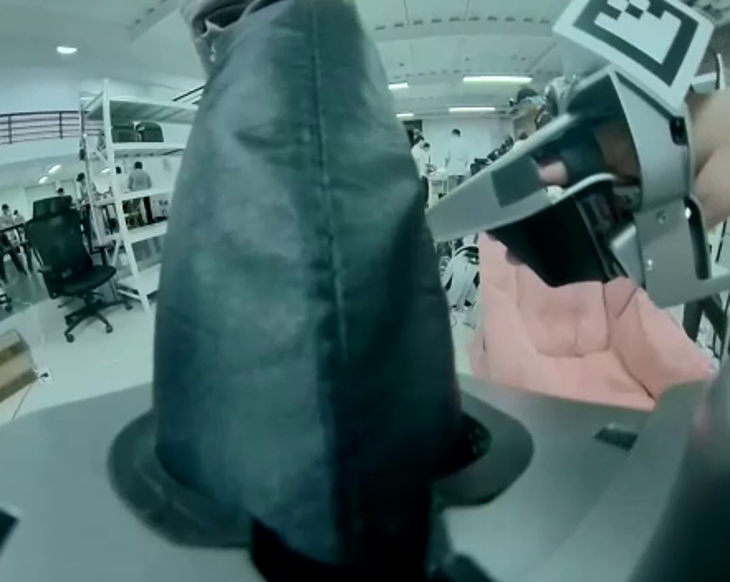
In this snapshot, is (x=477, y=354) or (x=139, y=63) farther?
(x=139, y=63)

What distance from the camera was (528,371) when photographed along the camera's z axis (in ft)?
1.683

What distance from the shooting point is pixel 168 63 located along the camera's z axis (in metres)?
1.615

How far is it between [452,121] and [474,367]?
5.318 metres

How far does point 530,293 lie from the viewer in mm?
716

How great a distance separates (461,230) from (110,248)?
2597mm

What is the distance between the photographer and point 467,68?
3.038m

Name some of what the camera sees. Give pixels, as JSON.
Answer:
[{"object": "umbrella", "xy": [305, 271]}]

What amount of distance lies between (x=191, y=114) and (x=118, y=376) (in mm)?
2443

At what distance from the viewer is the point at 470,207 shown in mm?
128

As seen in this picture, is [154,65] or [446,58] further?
[446,58]

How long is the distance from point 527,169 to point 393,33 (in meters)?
3.485

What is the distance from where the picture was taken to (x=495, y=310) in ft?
2.106

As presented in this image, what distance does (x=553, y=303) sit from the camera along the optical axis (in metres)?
0.716

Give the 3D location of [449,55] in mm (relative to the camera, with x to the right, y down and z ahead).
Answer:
(1374, -3282, 2613)

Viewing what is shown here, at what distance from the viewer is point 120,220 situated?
4.142 ft

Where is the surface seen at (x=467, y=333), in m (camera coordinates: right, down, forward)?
(0.604, 0.256, 1.473)

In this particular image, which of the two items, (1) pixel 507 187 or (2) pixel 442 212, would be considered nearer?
(1) pixel 507 187
